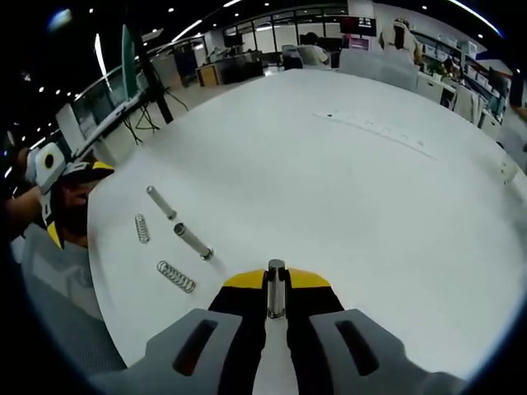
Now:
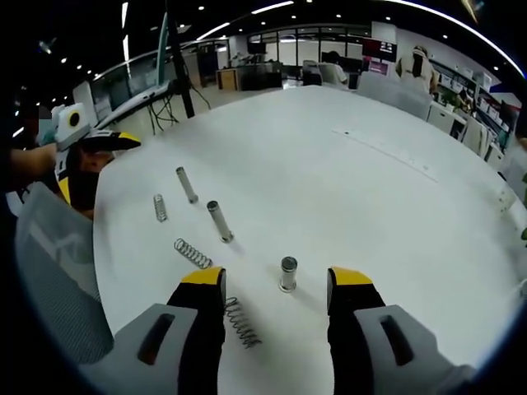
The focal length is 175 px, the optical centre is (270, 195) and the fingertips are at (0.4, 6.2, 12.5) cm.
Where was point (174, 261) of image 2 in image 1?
[161, 284]
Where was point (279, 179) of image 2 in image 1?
[260, 179]
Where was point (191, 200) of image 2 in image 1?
[170, 216]
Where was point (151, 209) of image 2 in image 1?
[134, 231]
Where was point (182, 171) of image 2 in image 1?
[153, 190]
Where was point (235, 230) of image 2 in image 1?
[214, 244]
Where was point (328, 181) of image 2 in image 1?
[313, 173]
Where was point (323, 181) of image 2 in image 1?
[307, 174]
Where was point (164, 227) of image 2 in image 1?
[147, 249]
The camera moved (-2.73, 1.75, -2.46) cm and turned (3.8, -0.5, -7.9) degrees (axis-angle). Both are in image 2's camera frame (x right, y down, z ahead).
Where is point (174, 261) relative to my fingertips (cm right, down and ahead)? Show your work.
Match in image 1: (161, 284)
Lens distortion: too large to triangulate
Depth ≈ 17.3 cm
Right of the camera ≈ -11.3 cm
Down from the camera ≈ 7.8 cm
From the fingertips = (right, down, depth) - fingertips = (-11.3, 7.8, 17.3) - (0.4, 6.2, 12.5) = (-11.7, 1.6, 4.8) cm
If I closed now, would that point be between the fingertips? no
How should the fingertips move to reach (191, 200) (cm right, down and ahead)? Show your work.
Match in image 1: (170, 216)
Lens distortion: too large to triangulate
Depth ≈ 24.1 cm
Right of the camera ≈ -11.8 cm
Down from the camera ≈ 0.8 cm
From the fingertips = (right, down, depth) - fingertips = (-11.8, 0.8, 24.1) - (0.4, 6.2, 12.5) = (-12.2, -5.4, 11.6) cm
If I closed now, would that point be between the fingertips? no
